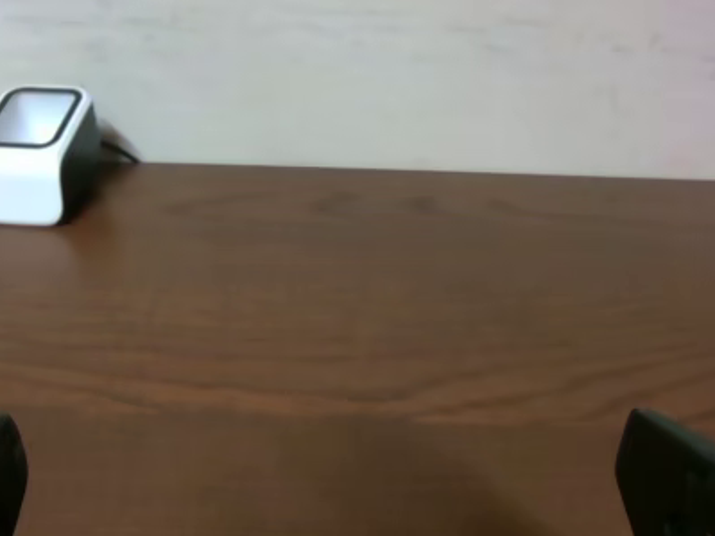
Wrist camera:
Distance of the scanner at (25, 156) from the lens? A rough figure will do. Reply in plain English. -> 17 in, roughly.
Is the spot at pixel (119, 275) nearer to the point the photo was taken from than the spot at pixel (416, 99)? -> Yes.
At what distance from the camera does the spot at pixel (214, 268) appear? A rough figure will do. Reply in plain English. -> Roughly 17 in.
